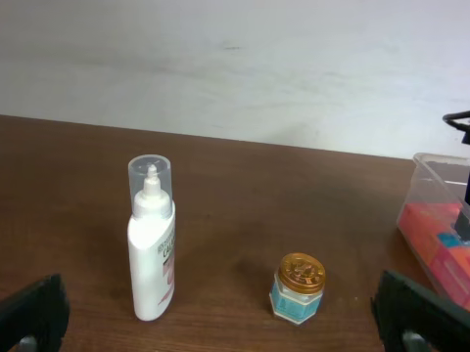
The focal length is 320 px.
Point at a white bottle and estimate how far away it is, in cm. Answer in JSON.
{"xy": [152, 220], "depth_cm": 22.6}
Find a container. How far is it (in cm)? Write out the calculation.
Position in the image: (296, 294)
Edges: (286, 319), (309, 256)
Size in pixels = sqrt((309 - 286)**2 + (319 - 256)**2) = 67 px
Physical size ~ 6.0 cm
Distance = focal length * physical size / size in pixels = 320 * 6.0 / 67 = 28.7 cm
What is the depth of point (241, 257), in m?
0.348
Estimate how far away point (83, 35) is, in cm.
56.4
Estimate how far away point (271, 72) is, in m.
0.569
